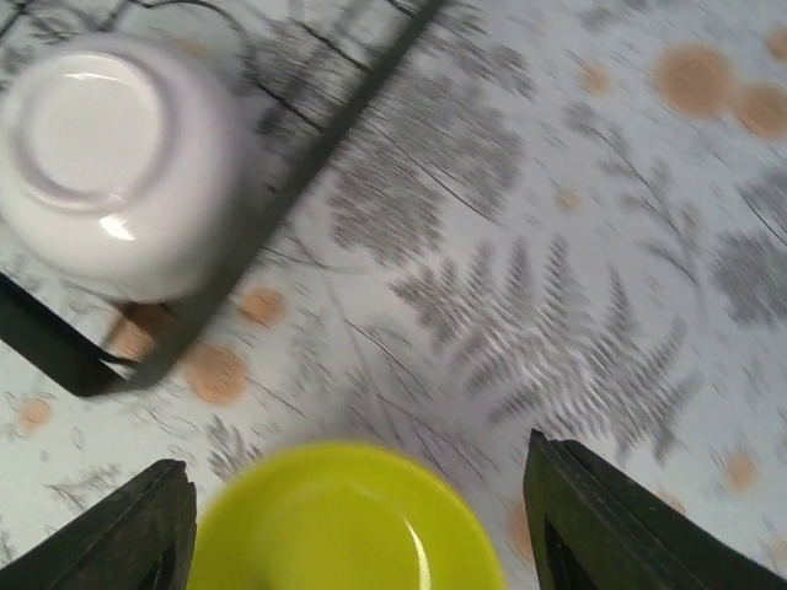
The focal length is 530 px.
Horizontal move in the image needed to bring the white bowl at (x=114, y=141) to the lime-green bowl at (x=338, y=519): right.
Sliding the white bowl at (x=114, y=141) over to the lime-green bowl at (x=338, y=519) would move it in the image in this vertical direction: down.
